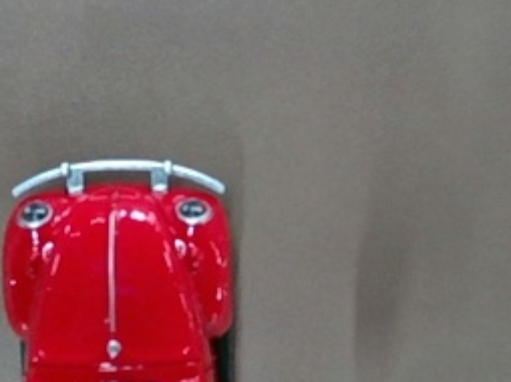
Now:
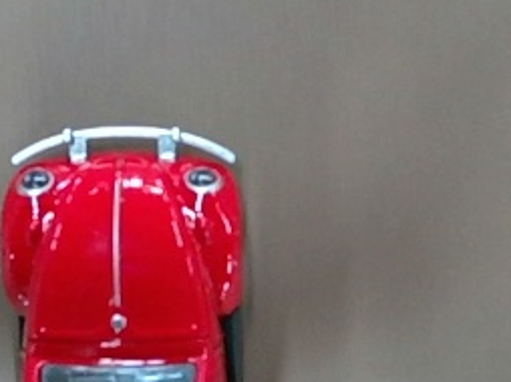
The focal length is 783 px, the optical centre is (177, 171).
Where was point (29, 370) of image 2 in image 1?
moved
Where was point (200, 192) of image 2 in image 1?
moved
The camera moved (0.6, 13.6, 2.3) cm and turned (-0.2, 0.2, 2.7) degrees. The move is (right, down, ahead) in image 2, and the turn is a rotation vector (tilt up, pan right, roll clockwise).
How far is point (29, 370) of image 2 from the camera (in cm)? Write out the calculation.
In image 1: it moved, so can't triangulate
Estimated depth ≈ 13.6 cm
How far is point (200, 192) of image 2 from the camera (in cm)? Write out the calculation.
In image 1: it moved, so can't triangulate
Estimated depth ≈ 14.4 cm
